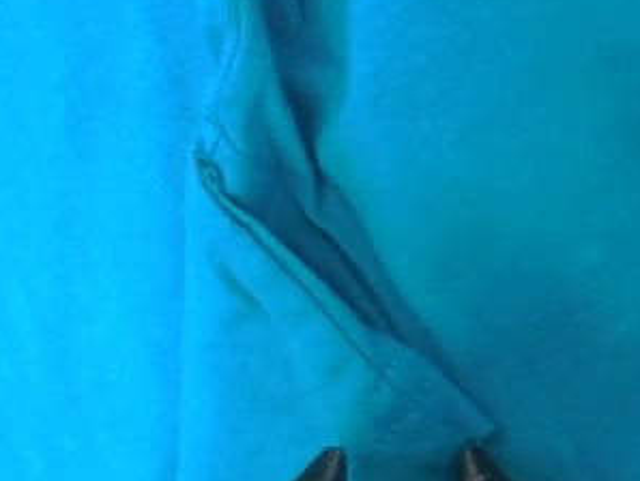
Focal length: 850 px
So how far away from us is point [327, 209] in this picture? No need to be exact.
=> 6 in
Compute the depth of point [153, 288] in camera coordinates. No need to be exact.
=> 7 in
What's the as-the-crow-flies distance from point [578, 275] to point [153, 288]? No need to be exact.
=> 4 in
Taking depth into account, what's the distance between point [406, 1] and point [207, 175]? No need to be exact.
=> 2 in
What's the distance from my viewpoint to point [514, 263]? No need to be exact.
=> 5 in
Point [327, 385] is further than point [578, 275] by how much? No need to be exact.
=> 1 in
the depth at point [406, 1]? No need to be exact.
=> 5 in
